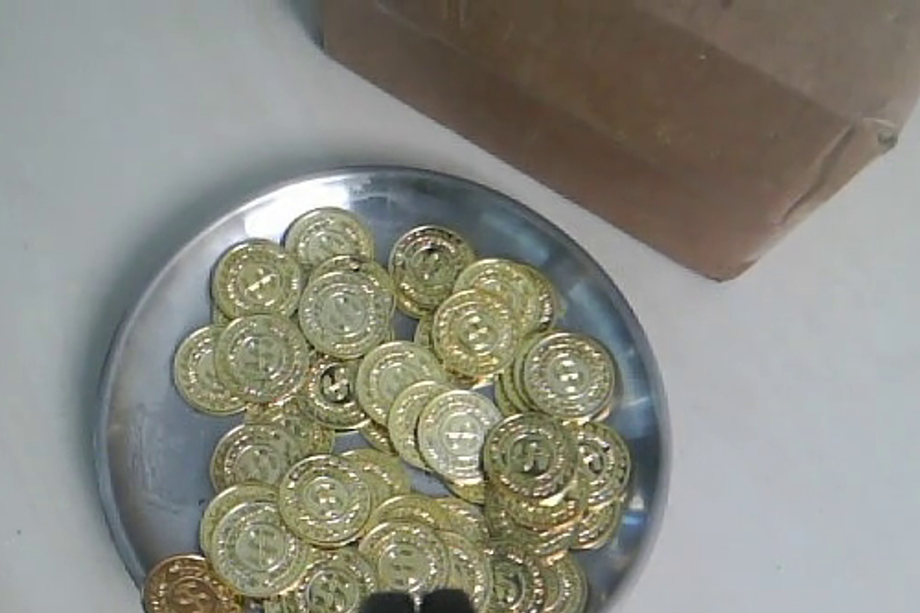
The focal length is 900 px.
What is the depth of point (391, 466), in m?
0.33
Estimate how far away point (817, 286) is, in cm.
37.2
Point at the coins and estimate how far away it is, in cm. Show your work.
Location: (368, 396)
Opposite edges: (358, 400), (432, 355)
Span in the image = √((432 - 358)² + (400 - 355)²) = 87 px
Real span ≈ 3.3 cm
Distance from the camera = focal length · real span / span in the image = 900 · 3.3 / 87 = 34.1 cm
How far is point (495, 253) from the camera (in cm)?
35.4
